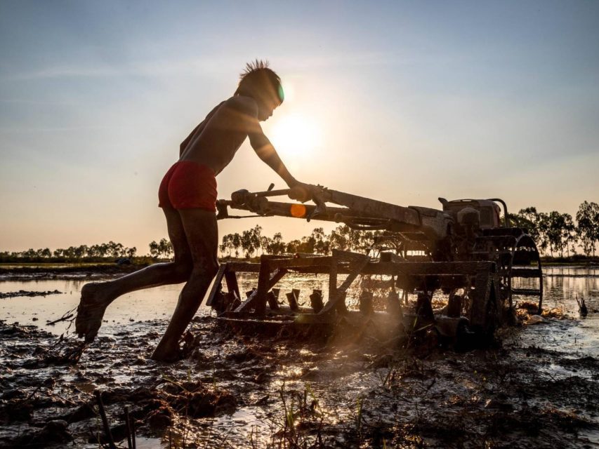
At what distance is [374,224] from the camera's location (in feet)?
20.7

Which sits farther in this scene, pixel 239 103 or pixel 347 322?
pixel 347 322

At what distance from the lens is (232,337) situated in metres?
5.93

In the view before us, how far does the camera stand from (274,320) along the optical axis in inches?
219

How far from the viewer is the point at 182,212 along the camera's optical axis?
322cm

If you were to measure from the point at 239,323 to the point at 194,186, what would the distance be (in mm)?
3266

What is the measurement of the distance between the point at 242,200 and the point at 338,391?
6.73ft

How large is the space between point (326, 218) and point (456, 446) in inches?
144

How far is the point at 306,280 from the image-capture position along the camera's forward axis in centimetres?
2565

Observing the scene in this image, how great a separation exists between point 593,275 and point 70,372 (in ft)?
107

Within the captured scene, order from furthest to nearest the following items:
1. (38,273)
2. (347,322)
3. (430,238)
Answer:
1. (38,273)
2. (430,238)
3. (347,322)

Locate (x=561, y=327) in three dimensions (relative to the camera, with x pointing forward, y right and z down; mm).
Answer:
(6999, 4341, 1716)

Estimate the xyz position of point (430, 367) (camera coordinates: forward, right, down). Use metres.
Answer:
(4.06, 1.26, 1.37)

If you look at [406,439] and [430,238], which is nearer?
[406,439]

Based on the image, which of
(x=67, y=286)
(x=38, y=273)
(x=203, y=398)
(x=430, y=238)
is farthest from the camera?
(x=38, y=273)

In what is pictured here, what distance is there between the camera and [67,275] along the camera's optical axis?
31332 mm

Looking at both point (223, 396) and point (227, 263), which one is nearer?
point (223, 396)

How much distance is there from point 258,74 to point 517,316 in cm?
724

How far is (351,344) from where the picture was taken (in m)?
5.13

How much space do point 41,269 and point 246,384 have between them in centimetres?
4062

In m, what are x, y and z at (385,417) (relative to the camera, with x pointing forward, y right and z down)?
(2.60, 0.53, 1.19)

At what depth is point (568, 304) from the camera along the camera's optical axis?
10763mm

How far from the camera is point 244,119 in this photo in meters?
3.44
